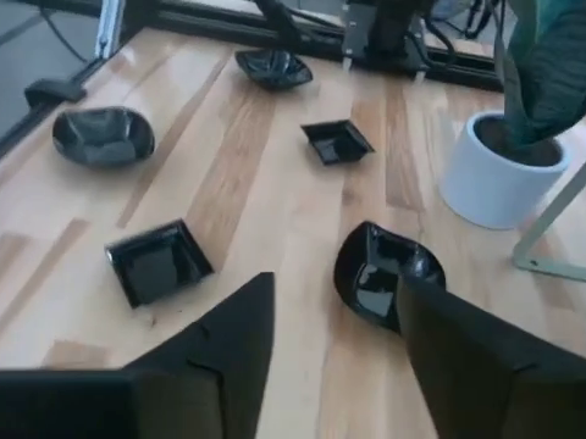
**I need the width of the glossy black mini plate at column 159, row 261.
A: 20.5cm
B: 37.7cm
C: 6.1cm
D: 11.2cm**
C: 6.1cm

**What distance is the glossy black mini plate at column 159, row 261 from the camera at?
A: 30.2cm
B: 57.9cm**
A: 30.2cm

